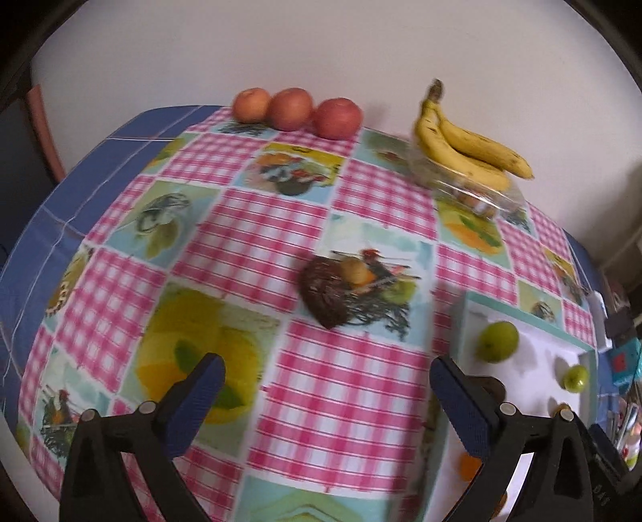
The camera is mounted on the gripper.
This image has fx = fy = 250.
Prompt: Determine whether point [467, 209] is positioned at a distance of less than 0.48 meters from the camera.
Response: yes

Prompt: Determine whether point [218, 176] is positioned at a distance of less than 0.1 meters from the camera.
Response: no

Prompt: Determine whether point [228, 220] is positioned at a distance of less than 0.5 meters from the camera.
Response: yes

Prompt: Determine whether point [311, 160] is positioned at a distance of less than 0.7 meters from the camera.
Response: yes

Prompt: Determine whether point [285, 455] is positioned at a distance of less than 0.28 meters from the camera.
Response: yes

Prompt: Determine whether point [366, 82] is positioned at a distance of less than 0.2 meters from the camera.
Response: no

